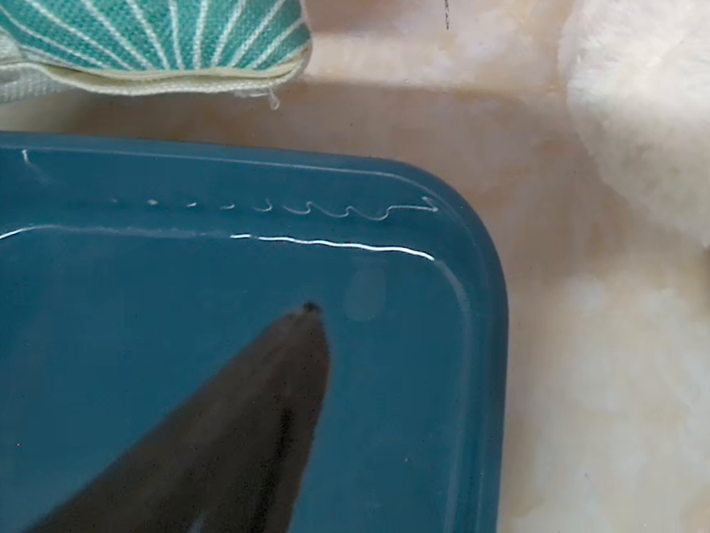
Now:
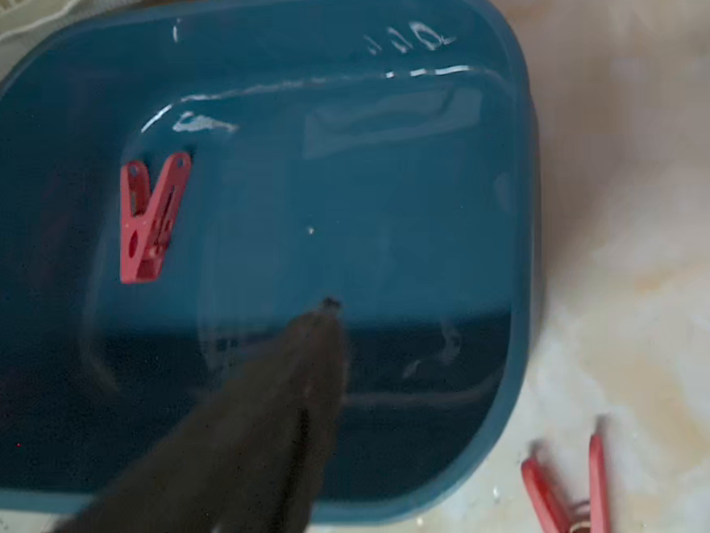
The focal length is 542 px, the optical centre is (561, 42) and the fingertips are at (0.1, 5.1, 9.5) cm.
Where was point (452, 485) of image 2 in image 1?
out of view
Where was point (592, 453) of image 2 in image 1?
out of view
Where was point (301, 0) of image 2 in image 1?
[226, 160]
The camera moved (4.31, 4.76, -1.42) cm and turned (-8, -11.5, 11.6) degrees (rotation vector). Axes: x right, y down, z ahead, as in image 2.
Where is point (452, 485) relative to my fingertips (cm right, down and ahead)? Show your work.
Same point in image 1: out of view, so can't triangulate
Depth ≈ 15.4 cm
Right of the camera ≈ -3.1 cm
Down from the camera ≈ 11.8 cm
Offset = (right, down, depth) - fingertips = (-3.1, 11.8, 15.4) - (0.1, 5.1, 9.5) = (-3.2, 6.7, 5.9) cm
Would closing now pinch that exact spot? no
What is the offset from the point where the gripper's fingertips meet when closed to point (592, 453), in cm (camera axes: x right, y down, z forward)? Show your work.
Same point in image 1: out of view, so can't triangulate
Depth ≈ 20.3 cm
Right of the camera ≈ 1.2 cm
Down from the camera ≈ 14.4 cm
Offset = (right, down, depth) - fingertips = (1.2, 14.4, 20.3) - (0.1, 5.1, 9.5) = (1.1, 9.3, 10.8) cm
Would closing now pinch that exact spot? no
